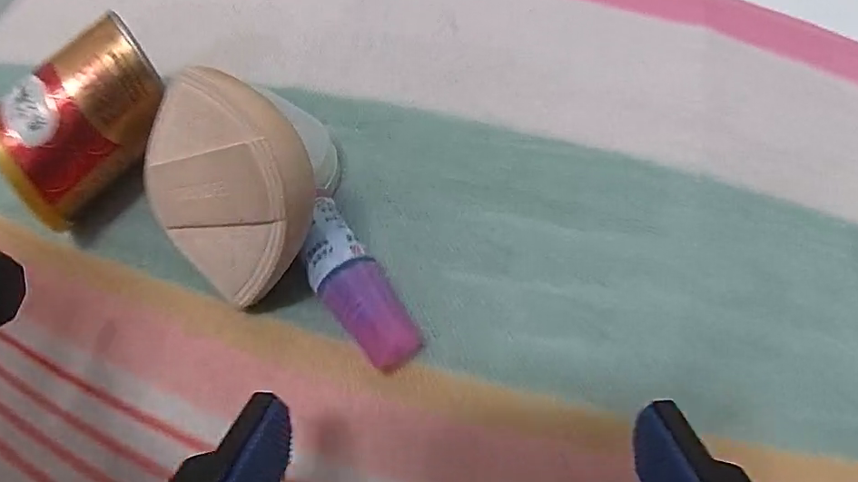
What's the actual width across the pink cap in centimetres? approximately 1.7 centimetres
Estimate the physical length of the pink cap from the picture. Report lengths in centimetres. approximately 3.0 centimetres
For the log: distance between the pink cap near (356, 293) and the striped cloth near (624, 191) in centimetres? approximately 9.1 centimetres
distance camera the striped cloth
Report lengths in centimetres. approximately 17.4 centimetres
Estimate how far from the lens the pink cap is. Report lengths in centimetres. approximately 14.6 centimetres
